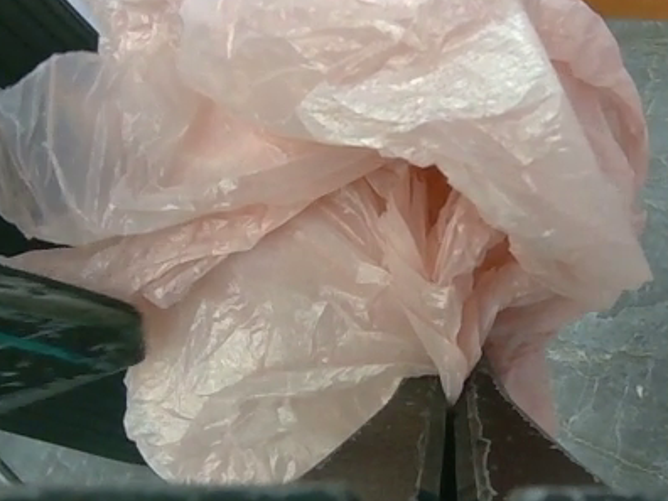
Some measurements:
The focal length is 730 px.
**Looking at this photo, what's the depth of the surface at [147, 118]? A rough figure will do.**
Approximately 138 mm.

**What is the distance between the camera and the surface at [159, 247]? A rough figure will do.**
Looks like 137 mm.

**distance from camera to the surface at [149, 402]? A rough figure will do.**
I'd say 147 mm.

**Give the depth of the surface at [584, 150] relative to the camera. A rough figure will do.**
About 95 mm from the camera.

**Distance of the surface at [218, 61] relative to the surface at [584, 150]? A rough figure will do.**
Roughly 58 mm in a straight line.

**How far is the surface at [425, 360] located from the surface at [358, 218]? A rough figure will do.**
Approximately 26 mm.

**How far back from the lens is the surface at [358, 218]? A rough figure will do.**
It's about 123 mm away.

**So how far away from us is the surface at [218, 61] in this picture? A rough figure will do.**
The surface at [218, 61] sits about 118 mm away.

